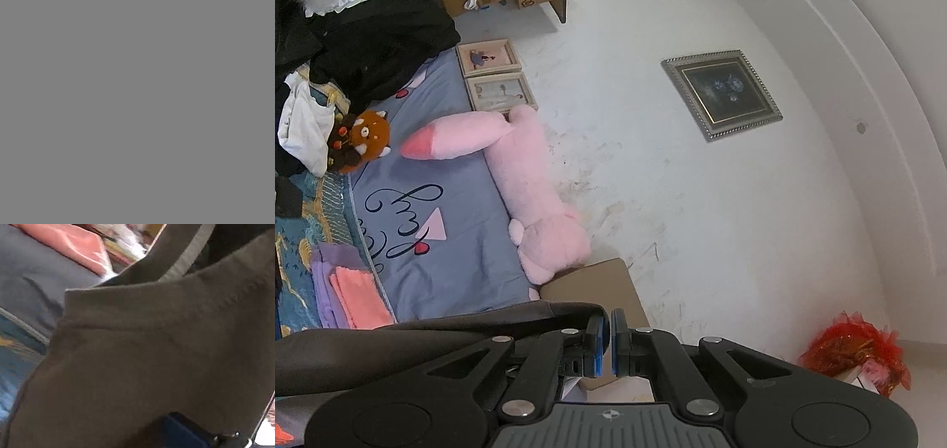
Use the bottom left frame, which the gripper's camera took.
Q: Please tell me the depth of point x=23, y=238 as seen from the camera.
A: Close to 25.6 in.
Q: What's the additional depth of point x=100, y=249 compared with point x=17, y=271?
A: by 5.3 in
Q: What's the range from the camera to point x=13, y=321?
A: 25.3 in.
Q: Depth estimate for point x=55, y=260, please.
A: Approximately 25.4 in.
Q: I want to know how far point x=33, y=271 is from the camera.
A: Depth: 24.8 in.
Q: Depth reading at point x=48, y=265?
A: I'd estimate 25.0 in.
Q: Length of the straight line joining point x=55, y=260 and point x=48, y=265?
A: 0.8 in or so.
